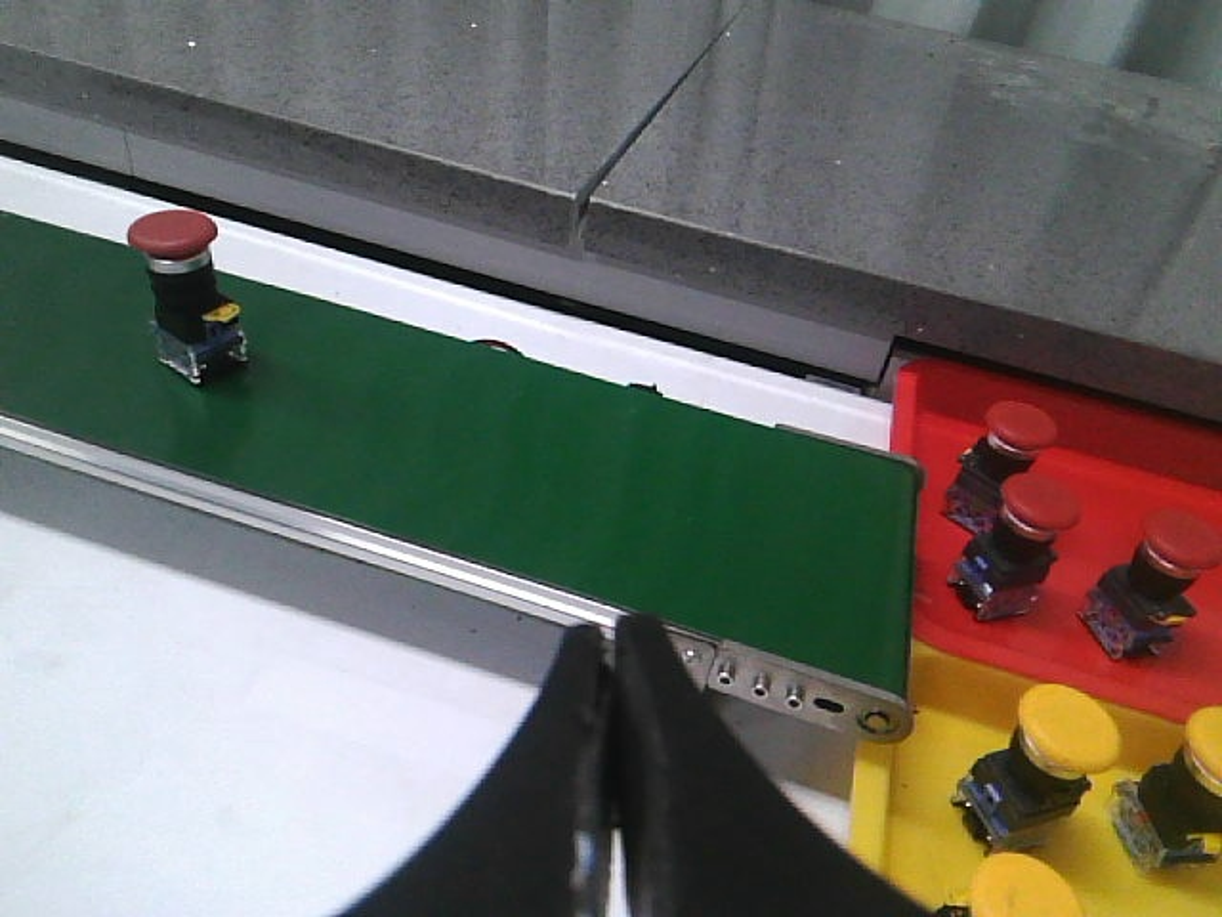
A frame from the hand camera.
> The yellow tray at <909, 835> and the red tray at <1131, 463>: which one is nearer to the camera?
The yellow tray, I think.
